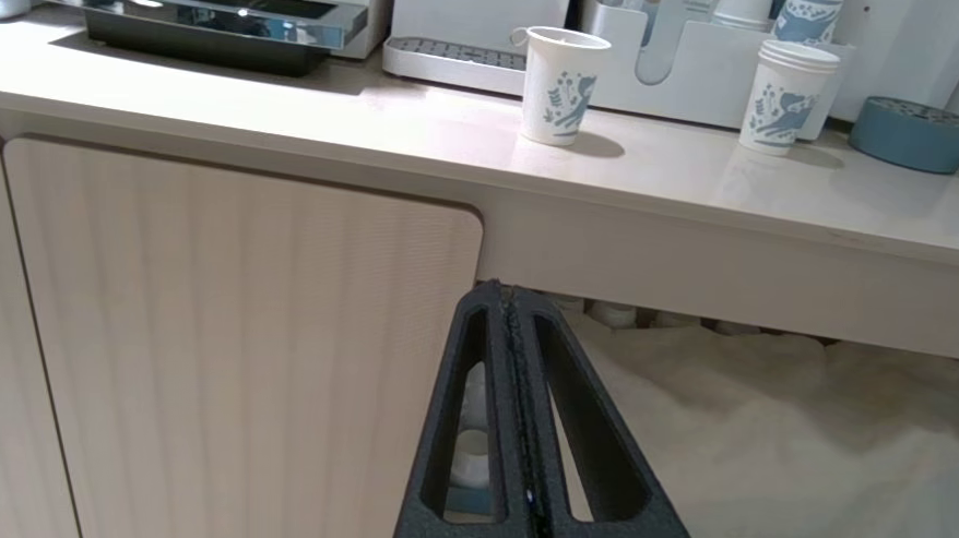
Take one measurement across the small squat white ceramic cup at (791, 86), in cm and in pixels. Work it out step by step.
Real span ≈ 10.5 cm
Edges: (776, 154), (802, 45)
Span in pixels = √((802 − 776)² + (154 − 45)²) = 112 px
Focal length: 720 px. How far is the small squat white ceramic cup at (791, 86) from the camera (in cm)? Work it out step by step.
Distance = focal length × real span ÷ span in pixels = 720 × 10.5 ÷ 112 = 67.5 cm
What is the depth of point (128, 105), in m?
0.572
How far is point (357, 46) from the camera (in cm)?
78.2
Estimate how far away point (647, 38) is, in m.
0.733
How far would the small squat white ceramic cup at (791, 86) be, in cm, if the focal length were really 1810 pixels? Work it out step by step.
Distance = focal length × real span ÷ span in pixels = 1810 × 10.5 ÷ 112 = 169.7 cm
